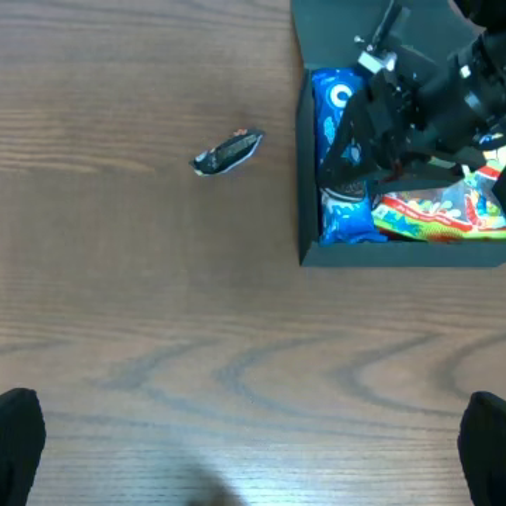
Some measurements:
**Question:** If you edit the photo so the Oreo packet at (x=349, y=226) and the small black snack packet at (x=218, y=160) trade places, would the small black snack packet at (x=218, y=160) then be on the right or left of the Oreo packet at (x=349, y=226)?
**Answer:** right

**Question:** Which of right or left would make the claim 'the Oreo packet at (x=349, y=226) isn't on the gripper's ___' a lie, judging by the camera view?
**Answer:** right

